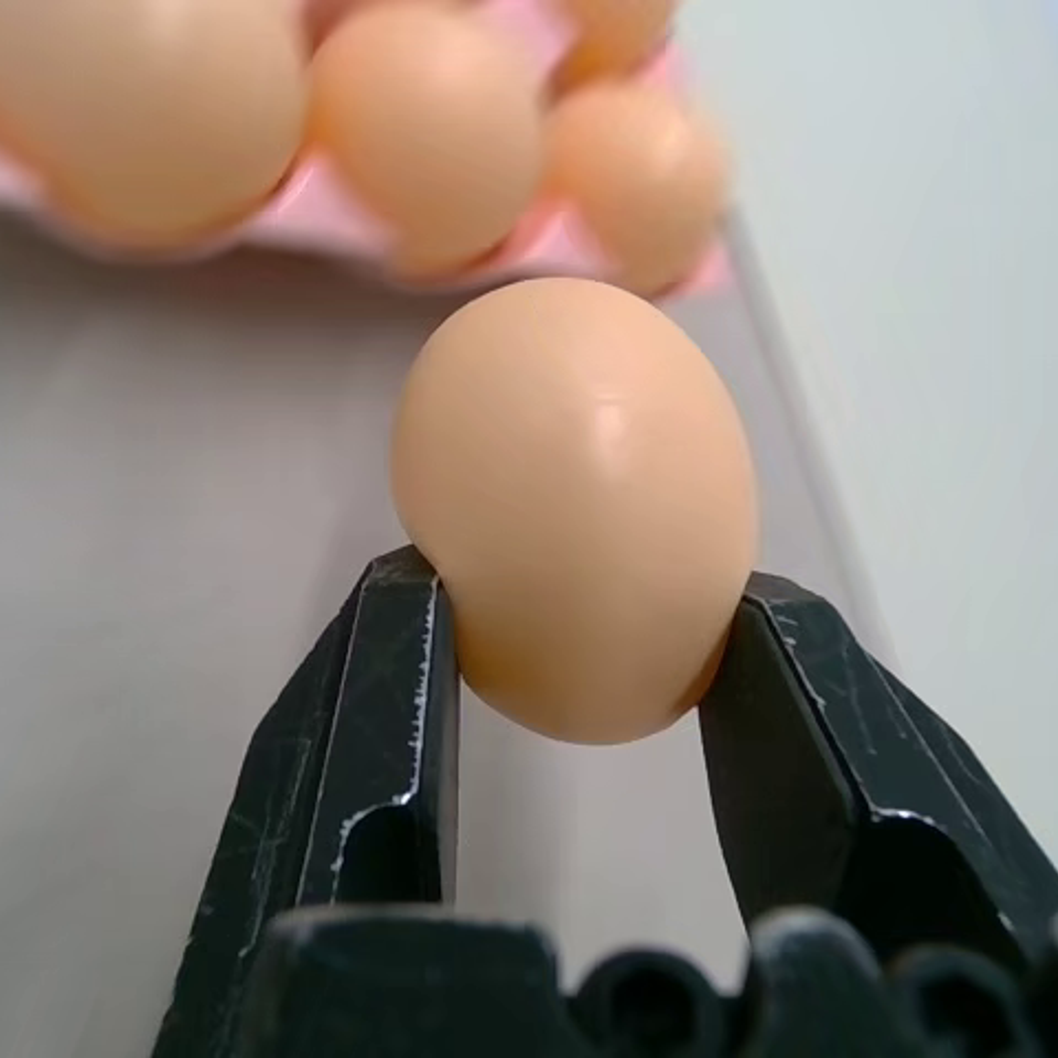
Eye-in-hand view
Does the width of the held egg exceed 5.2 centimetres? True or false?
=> false
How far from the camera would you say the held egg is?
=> 7.7 centimetres
